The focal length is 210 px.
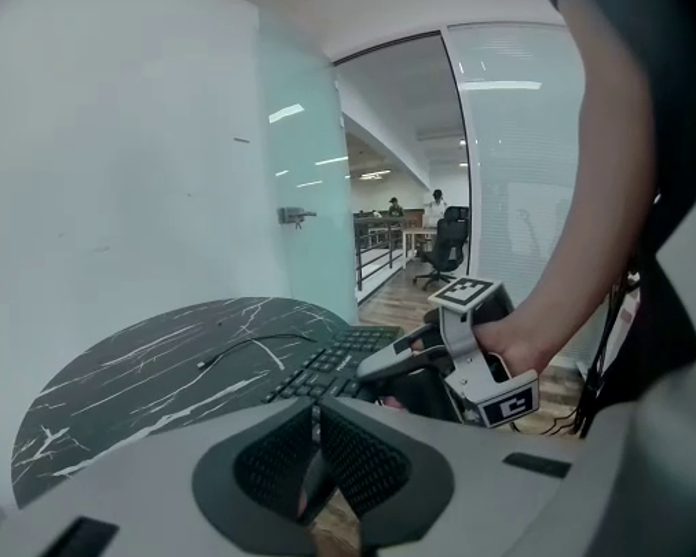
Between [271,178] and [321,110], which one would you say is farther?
[321,110]

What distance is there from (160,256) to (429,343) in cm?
86.7

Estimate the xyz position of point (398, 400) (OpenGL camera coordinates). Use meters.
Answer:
(0.061, -0.137, -0.213)

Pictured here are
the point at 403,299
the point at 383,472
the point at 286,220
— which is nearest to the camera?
the point at 383,472

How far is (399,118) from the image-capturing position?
139.59 inches

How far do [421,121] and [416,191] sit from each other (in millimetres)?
1522

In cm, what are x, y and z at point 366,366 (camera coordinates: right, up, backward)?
(2.4, -10.4, -23.3)

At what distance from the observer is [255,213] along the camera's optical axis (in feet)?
3.122

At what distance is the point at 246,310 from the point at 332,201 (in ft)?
3.690

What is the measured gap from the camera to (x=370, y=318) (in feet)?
7.137

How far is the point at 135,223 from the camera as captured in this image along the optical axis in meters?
0.491

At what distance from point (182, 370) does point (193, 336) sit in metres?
0.159

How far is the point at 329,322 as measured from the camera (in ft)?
1.690

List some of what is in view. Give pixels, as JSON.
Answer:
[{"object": "keyboard", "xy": [328, 362]}]

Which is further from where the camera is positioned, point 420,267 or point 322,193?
point 420,267

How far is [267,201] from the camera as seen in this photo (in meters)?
1.012

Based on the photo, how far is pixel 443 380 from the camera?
0.189 metres

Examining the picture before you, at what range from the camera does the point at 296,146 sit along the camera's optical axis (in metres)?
1.150
